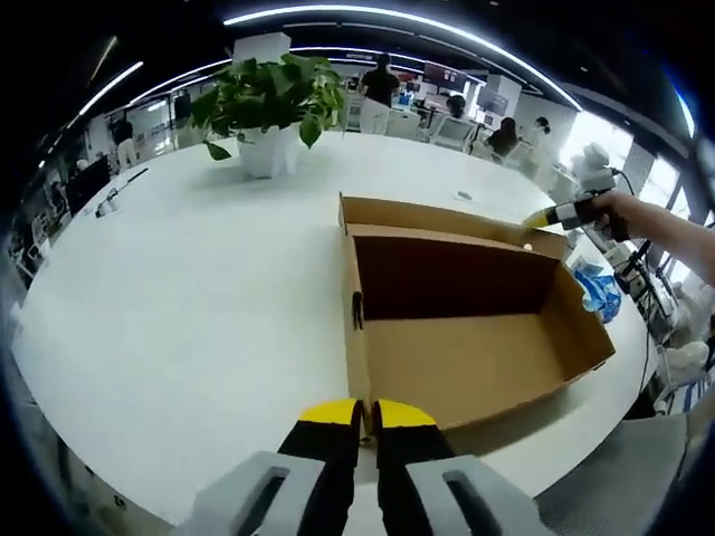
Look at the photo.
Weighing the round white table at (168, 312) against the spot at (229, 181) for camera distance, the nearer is the round white table at (168, 312).
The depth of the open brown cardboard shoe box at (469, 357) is 231 millimeters.
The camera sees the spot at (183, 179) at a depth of 453 millimeters.
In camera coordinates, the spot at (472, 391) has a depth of 203 millimeters.
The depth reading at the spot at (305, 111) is 351 millimeters.
